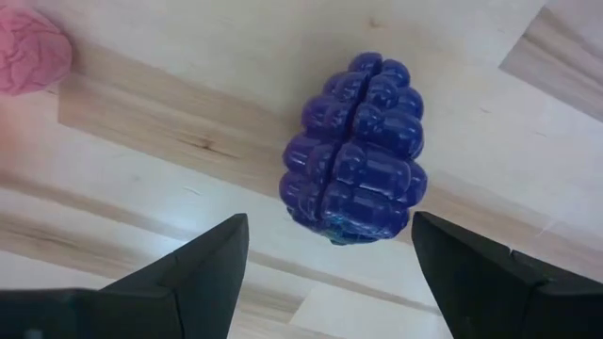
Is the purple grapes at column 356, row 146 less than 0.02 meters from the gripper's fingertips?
No.
